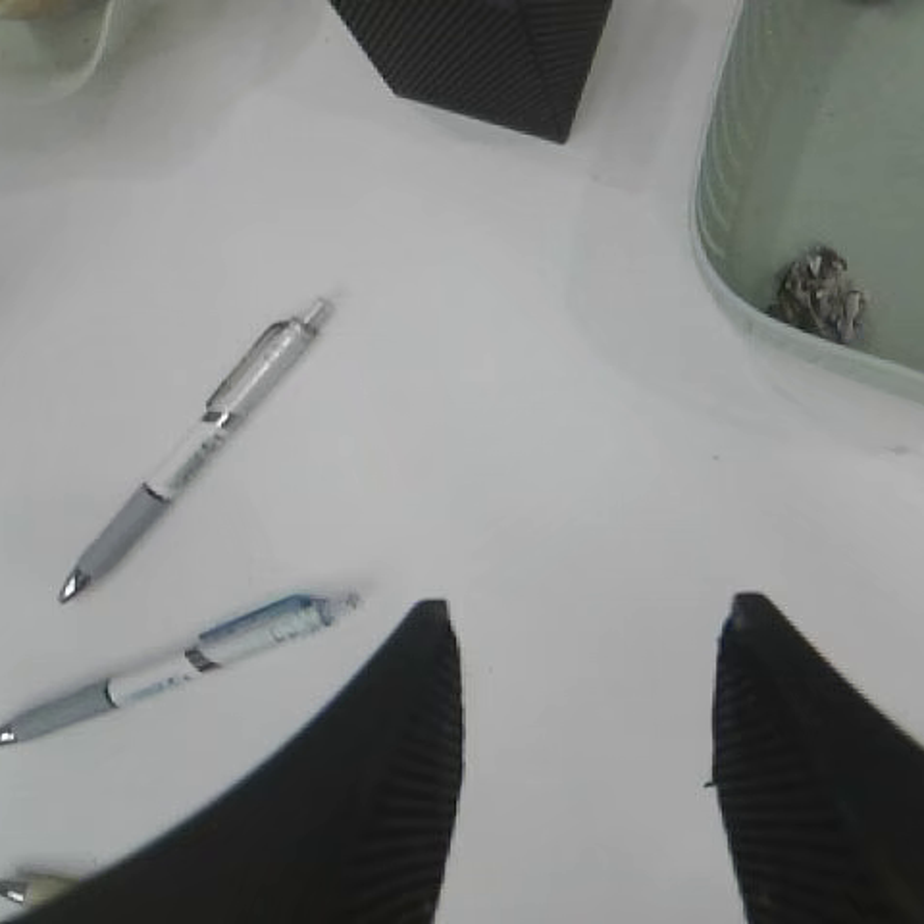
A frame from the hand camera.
- Need to know: does aligning with the pen holder seen at <507, 62> require a leftward move of the jaws?
A) Yes B) No
- A
- Depth to the pen holder seen at <507, 62>, please.
A) 15.4 centimetres B) 29.9 centimetres
- B
